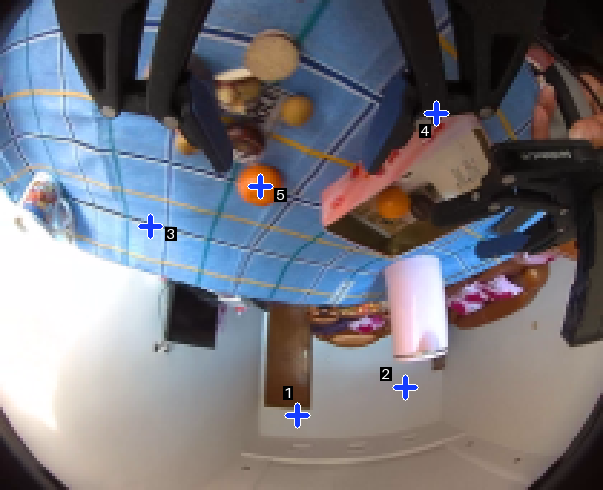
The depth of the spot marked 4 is 0.065 meters.
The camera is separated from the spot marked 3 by 0.339 meters.
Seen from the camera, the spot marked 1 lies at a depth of 3.272 meters.
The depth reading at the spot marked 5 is 0.227 meters.
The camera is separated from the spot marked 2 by 3.214 meters.
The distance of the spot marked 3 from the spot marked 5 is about 0.245 meters.
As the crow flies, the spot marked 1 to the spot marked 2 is 2.067 meters.
